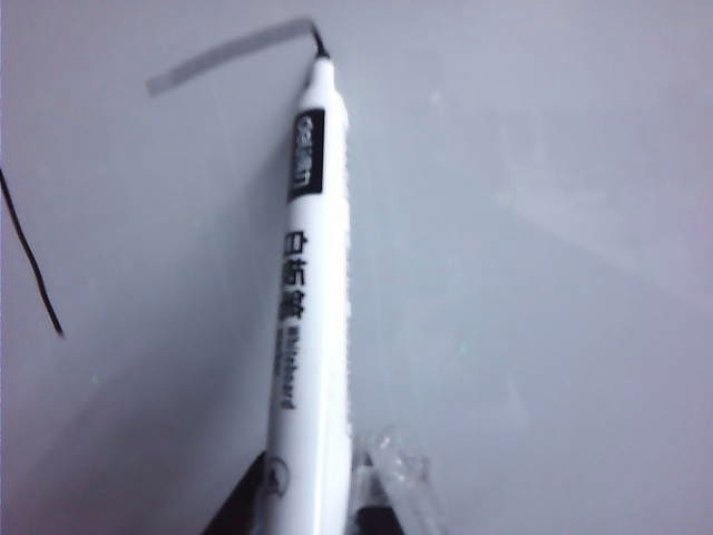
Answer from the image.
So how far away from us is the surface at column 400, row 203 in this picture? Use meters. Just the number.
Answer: 0.165
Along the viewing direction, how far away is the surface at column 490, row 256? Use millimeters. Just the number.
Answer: 169
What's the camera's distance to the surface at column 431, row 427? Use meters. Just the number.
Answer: 0.182
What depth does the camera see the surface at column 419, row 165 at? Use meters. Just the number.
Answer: 0.163
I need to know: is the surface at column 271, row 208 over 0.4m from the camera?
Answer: No
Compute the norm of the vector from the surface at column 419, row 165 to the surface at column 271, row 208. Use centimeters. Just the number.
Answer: 5.0
